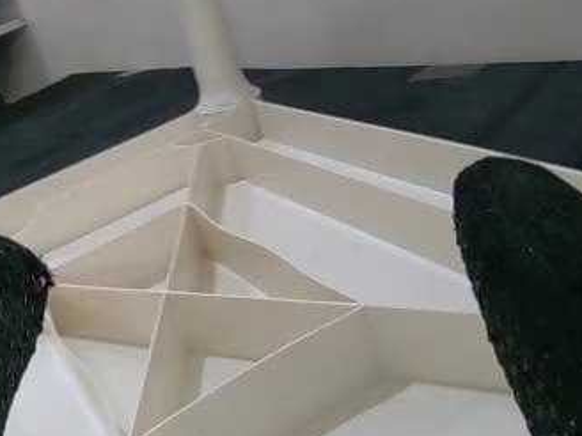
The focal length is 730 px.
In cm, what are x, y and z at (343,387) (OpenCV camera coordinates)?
(1.8, 6.1, 27.0)

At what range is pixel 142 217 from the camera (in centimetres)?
47.7

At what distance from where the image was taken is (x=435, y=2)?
632 mm

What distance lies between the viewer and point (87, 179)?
20.87 inches

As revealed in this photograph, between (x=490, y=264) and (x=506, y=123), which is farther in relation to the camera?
(x=506, y=123)

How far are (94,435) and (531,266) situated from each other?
0.238 meters

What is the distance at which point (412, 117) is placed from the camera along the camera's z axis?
0.557 meters

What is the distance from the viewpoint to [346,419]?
0.869ft

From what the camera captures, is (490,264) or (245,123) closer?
(490,264)

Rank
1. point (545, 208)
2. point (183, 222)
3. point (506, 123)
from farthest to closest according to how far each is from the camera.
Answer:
point (506, 123)
point (183, 222)
point (545, 208)

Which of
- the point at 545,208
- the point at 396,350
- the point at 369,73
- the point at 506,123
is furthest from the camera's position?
the point at 369,73

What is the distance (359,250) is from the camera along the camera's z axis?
366mm

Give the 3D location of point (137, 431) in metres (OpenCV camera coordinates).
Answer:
(-0.053, 0.073, 0.246)

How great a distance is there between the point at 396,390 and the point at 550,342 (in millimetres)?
198

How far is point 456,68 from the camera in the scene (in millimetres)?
632

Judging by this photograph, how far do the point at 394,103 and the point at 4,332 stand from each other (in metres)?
0.533

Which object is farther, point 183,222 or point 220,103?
point 220,103

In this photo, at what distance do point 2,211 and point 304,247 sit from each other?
0.817ft

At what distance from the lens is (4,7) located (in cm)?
107.4

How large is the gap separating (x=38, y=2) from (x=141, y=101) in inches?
15.25

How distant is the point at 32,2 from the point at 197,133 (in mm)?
632

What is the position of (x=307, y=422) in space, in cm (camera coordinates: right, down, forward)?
(0.5, 7.4, 26.8)

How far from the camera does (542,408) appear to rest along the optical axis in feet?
0.268
